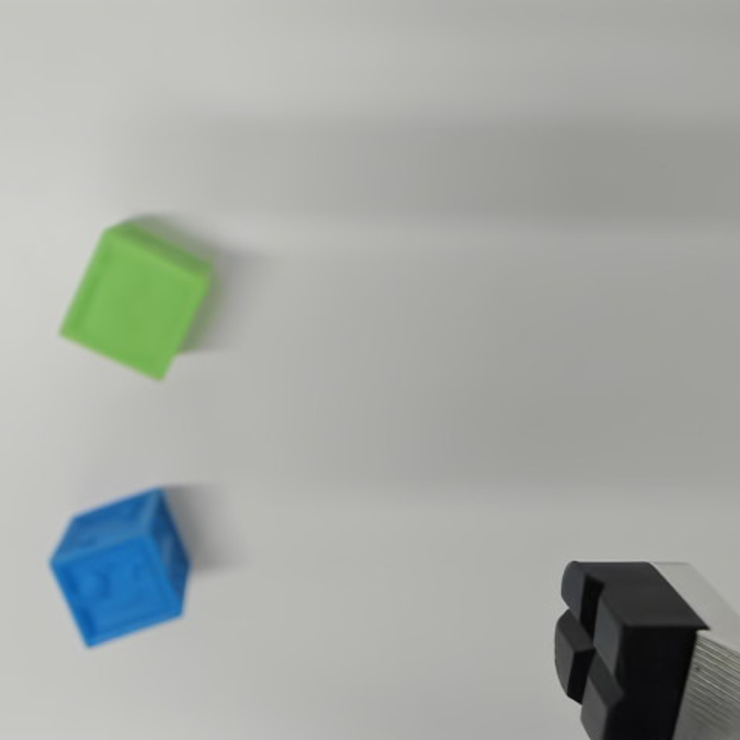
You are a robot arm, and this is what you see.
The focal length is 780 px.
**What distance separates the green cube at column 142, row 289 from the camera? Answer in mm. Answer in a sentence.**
The green cube at column 142, row 289 sits about 362 millimetres away.

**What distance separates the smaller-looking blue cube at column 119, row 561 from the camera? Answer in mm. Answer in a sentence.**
The smaller-looking blue cube at column 119, row 561 sits about 395 millimetres away.

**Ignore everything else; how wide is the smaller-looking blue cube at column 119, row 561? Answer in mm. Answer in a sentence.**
I'd say 70 millimetres.

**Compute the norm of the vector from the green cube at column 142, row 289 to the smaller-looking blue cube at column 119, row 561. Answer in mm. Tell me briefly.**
Looks like 139 millimetres.

